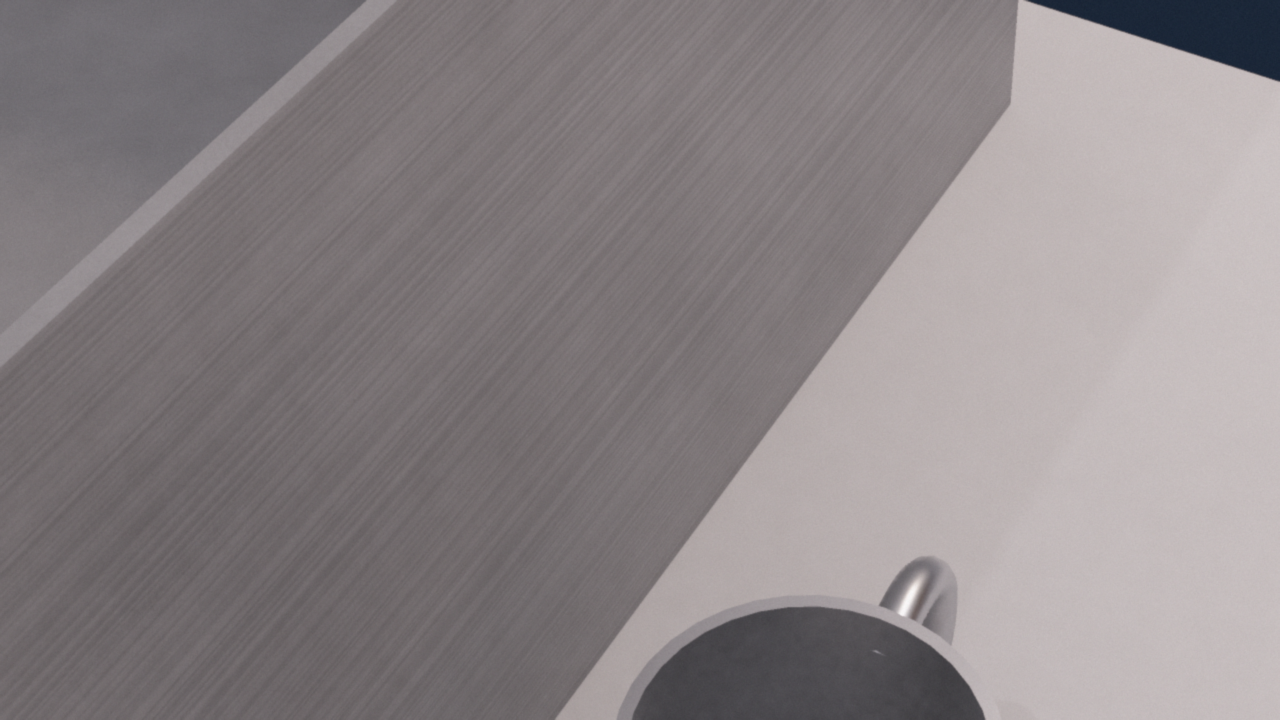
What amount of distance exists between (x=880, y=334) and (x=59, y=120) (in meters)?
0.27

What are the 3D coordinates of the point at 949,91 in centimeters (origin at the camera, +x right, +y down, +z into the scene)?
(8.8, -7.7, 63.2)

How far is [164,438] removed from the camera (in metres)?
0.35

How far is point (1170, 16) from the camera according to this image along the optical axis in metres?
0.85

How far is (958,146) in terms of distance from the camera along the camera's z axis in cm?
65.6

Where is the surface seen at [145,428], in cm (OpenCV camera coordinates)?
(-7.8, 1.1, 34.8)

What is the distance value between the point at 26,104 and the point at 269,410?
1.217 ft

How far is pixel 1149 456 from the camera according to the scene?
581 millimetres

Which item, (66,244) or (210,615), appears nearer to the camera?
(210,615)

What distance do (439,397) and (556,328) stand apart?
0.04 m

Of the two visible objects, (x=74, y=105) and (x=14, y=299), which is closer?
(x=14, y=299)

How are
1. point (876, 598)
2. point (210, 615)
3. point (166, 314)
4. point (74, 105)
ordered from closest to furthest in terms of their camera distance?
point (166, 314) → point (210, 615) → point (876, 598) → point (74, 105)

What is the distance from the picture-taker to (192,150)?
2.262 feet

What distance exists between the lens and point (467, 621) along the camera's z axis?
0.47 meters

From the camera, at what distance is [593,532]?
0.52 metres

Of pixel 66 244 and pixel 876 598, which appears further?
pixel 66 244

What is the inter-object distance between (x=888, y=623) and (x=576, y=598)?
0.10 metres

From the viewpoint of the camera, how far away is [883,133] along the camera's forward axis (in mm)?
596

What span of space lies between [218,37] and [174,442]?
0.40 m

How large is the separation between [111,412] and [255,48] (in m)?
0.40

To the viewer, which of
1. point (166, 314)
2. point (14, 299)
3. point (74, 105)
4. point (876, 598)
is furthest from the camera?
point (74, 105)

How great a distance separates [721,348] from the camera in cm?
54.6

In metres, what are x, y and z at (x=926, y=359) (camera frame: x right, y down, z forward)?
(0.079, 0.000, 0.611)
